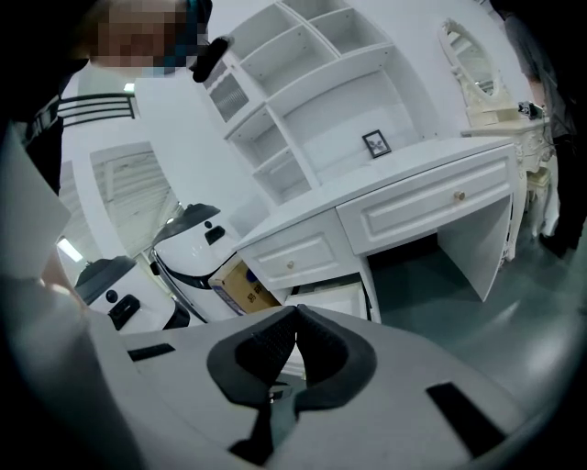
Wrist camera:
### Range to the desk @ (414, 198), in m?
approximately 0.260 meters

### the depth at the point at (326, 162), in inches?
approximately 32.2 inches

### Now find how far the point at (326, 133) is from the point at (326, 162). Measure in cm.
approximately 18.7 centimeters

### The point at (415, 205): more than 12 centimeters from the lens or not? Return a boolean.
true

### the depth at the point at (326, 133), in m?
approximately 0.737 meters

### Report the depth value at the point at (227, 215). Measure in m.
approximately 1.238 meters

